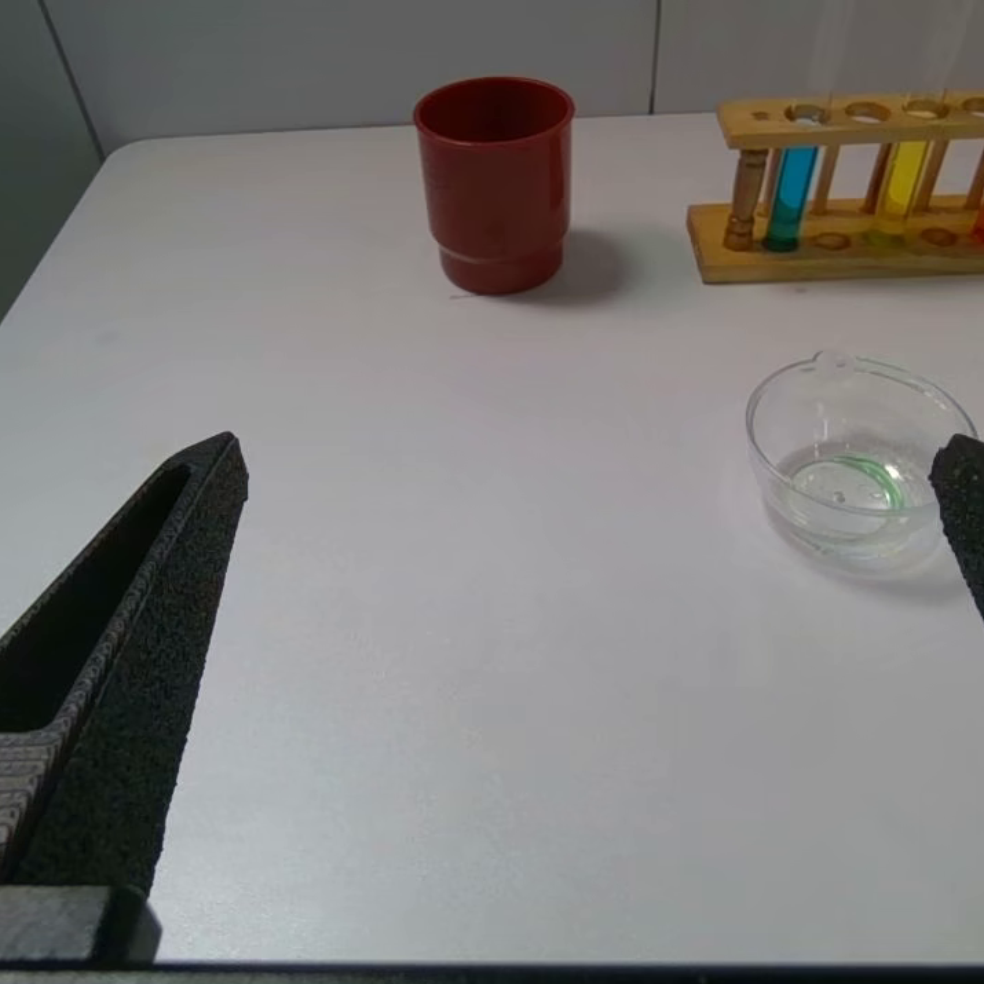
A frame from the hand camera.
A tray lid slides in from the camera's right side. Which is hidden first: the blue tube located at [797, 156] or the red cup? Answer: the blue tube
Seen from the camera, which direction should I sweep my arm to get from the blue tube over to the red cup: left or right? Answer: left
